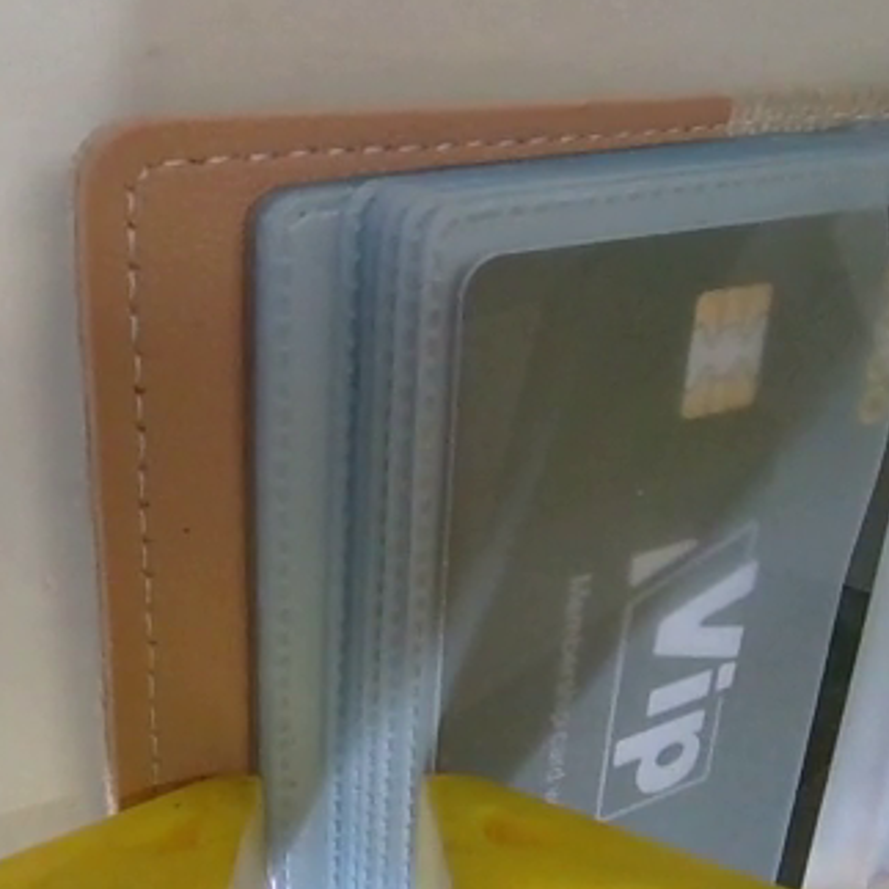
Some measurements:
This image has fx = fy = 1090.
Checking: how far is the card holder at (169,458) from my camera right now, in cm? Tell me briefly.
Looks like 7.8 cm.
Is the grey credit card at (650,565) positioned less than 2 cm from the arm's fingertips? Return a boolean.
False
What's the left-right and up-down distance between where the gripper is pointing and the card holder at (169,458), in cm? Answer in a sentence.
It needs 1.3 cm to the left and 3.6 cm up.
